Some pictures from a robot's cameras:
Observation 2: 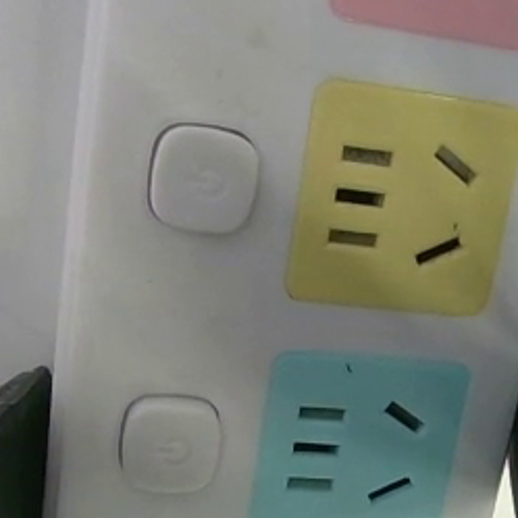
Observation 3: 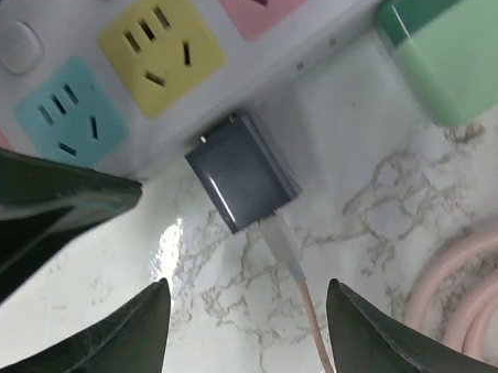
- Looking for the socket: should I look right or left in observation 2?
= right
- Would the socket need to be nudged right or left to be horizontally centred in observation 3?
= right
